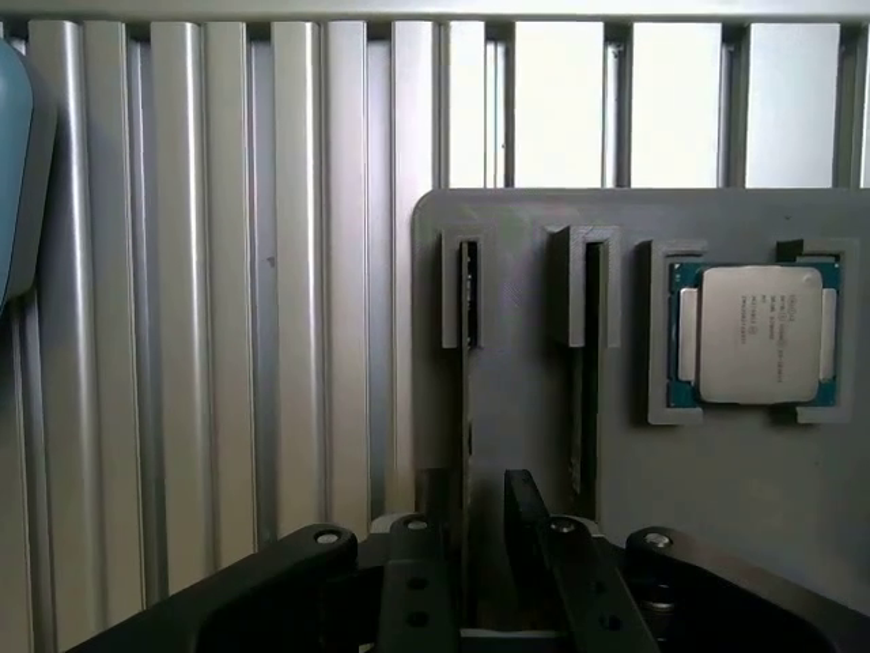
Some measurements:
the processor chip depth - 162 mm
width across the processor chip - 39 mm
